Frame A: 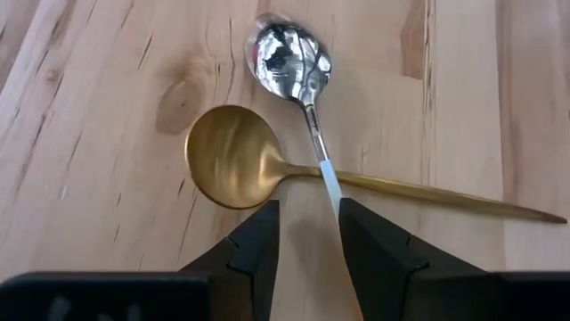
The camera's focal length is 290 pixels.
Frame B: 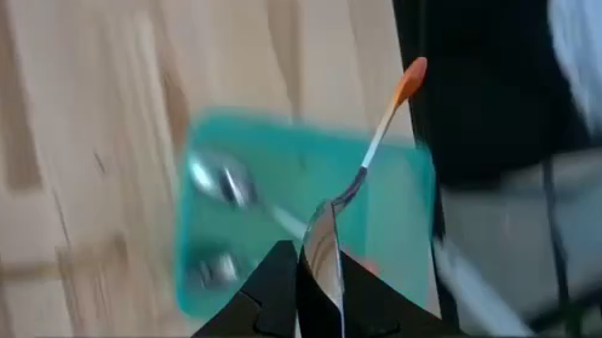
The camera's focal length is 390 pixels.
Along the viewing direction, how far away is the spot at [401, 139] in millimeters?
371 millimeters
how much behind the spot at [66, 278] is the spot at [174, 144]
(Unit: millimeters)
39 millimeters
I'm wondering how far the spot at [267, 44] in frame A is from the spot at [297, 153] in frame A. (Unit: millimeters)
41 millimeters
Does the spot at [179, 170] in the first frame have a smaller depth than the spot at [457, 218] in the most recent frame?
yes
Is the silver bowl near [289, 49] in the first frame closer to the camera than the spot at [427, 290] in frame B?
yes
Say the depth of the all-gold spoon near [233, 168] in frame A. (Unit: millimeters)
92 millimeters
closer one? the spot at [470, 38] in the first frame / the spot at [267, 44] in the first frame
the spot at [267, 44] in the first frame
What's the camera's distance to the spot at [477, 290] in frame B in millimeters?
384 millimeters
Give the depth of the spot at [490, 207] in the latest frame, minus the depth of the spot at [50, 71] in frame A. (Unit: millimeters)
328 millimeters
